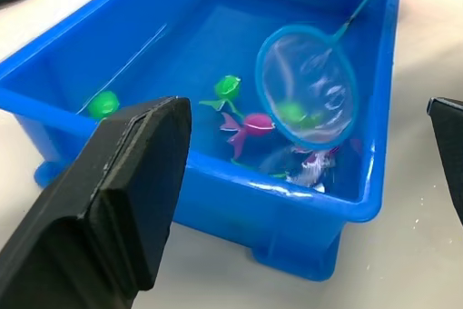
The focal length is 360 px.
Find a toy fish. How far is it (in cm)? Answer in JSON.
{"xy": [226, 88], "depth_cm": 25.7}
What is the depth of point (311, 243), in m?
0.188
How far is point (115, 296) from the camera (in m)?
0.064
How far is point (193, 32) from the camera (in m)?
0.331
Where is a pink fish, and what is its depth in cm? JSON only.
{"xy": [259, 124], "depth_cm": 24.3}
